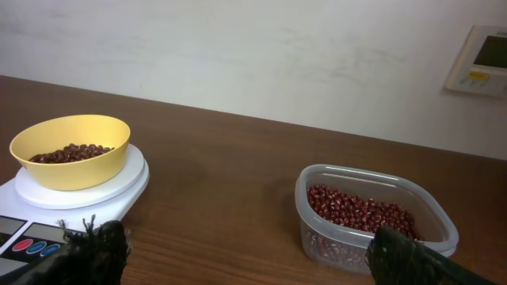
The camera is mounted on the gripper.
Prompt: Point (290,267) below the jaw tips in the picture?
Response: yes

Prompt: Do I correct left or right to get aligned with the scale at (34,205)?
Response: left

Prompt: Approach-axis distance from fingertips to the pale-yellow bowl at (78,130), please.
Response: 251 millimeters

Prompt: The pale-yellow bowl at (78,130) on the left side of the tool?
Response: yes

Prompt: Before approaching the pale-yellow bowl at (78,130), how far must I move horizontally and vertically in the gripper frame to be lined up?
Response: left 239 millimeters; down 59 millimeters

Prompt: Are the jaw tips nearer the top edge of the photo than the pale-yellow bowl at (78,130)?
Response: no

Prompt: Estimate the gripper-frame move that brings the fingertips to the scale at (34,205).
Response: left 238 millimeters; down 108 millimeters; forward 151 millimeters

